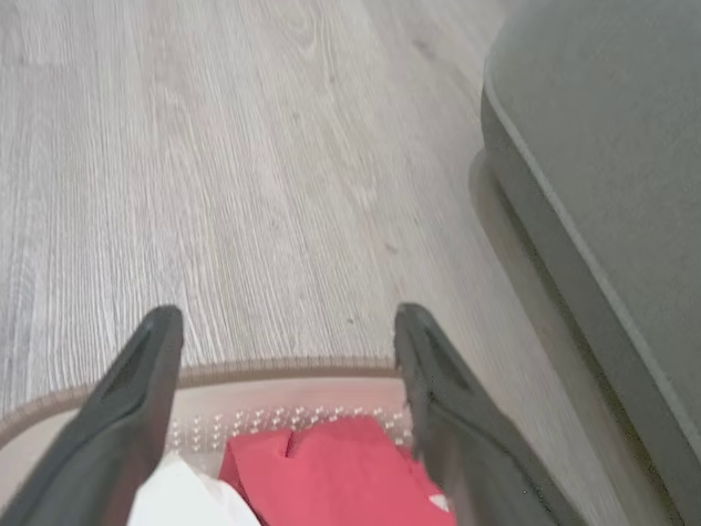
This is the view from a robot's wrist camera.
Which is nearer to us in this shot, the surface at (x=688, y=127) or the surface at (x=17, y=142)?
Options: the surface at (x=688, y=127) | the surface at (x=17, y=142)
the surface at (x=688, y=127)
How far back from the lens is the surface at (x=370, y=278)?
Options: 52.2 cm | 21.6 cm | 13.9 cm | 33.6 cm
52.2 cm
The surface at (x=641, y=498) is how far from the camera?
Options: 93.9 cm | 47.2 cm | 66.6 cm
47.2 cm
